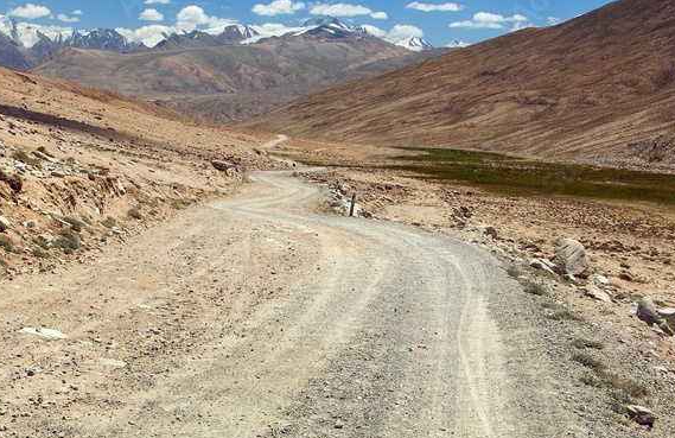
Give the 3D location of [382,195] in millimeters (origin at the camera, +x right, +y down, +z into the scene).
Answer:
(3440, -1920, 54796)

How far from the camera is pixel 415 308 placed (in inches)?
722

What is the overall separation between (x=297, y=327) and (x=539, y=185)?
68579 millimetres

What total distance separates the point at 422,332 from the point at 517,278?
8.20m

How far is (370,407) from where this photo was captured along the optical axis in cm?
1131

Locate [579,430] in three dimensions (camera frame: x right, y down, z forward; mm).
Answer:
(3609, 3172, 11098)

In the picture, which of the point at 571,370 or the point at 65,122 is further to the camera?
the point at 65,122

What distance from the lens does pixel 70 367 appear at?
11456 mm

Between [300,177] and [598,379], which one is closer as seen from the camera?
[598,379]

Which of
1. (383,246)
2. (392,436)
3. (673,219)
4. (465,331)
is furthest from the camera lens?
(673,219)

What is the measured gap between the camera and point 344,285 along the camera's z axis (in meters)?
20.3

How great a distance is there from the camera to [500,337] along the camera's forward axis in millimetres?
16140

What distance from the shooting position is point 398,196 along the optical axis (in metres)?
55.2

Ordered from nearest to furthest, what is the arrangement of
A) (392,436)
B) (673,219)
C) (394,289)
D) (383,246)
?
1. (392,436)
2. (394,289)
3. (383,246)
4. (673,219)

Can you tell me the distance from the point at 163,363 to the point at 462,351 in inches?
247

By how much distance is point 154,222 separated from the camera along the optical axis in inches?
1145

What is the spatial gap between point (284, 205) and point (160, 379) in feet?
103

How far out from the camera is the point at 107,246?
22584 millimetres

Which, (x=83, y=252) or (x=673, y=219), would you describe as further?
(x=673, y=219)

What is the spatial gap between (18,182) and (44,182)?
209 centimetres

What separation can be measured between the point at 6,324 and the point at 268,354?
529cm

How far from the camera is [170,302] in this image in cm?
1651

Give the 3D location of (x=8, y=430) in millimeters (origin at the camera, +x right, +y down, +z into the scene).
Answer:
(-4431, 2855, 8963)
